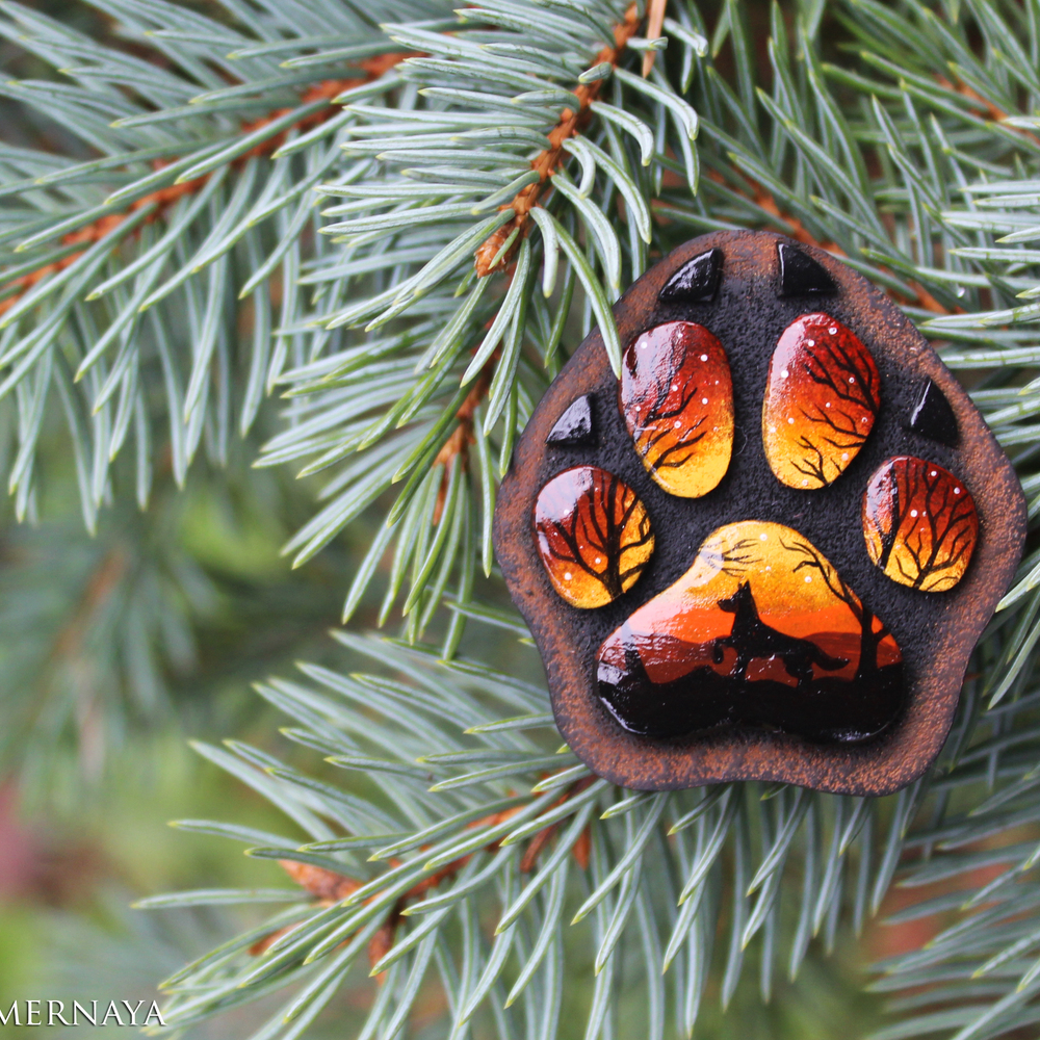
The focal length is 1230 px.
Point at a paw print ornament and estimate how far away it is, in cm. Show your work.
Position in the image: (759, 531)
Edge pixels: (750, 232), (759, 776)
Span in the image = sqrt((759 - 750)^2 + (776 - 232)^2) = 544 px
Real span ≈ 4.9 cm
Distance from the camera = focal length * real span / span in the image = 1230 * 4.9 / 544 = 11.1 cm
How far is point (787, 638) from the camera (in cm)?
10.8
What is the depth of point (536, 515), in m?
0.110
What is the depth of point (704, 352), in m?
0.110
